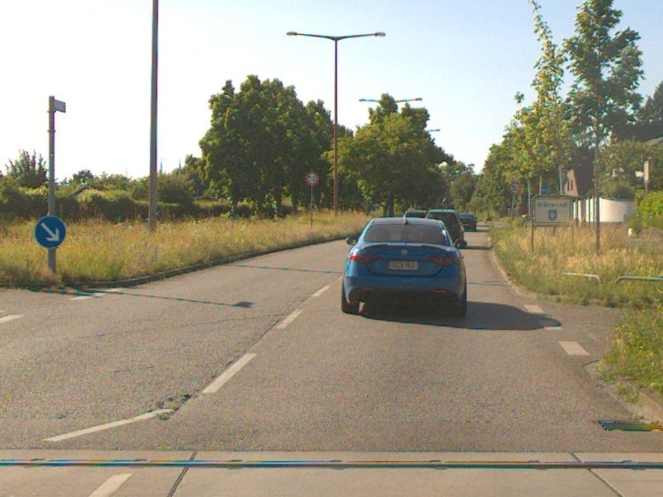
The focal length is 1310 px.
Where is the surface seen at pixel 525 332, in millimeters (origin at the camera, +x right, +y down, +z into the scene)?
(2613, 1085, 17534)

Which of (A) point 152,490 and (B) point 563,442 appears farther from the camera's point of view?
(B) point 563,442

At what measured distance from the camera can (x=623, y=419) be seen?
1041 centimetres

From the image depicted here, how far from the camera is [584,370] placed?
13706 millimetres

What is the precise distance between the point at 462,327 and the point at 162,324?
4.08m

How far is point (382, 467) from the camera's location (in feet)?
27.5

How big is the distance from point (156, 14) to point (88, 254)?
12.4 metres

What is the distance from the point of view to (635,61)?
89.0 ft

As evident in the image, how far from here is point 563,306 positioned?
22362 millimetres

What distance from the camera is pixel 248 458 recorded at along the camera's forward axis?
873cm

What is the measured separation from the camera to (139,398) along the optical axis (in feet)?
36.7

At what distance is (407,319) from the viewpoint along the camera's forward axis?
62.9ft

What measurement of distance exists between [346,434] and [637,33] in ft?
61.8

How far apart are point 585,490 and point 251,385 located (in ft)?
16.5

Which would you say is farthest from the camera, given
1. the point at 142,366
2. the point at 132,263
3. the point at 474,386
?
the point at 132,263

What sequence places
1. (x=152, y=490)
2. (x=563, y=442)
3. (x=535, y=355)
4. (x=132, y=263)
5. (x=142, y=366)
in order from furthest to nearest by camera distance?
(x=132, y=263) → (x=535, y=355) → (x=142, y=366) → (x=563, y=442) → (x=152, y=490)

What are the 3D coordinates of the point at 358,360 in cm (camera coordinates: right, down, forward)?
(29, 114, 1411)

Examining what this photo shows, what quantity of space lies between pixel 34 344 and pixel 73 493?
797 centimetres

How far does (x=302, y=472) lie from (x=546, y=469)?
1547 millimetres

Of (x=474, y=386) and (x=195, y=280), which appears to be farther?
(x=195, y=280)

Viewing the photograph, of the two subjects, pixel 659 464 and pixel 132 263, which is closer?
pixel 659 464

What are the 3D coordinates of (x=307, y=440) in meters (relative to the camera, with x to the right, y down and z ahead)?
(-0.17, 1.29, 9.31)

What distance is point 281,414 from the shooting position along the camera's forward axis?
1041 cm
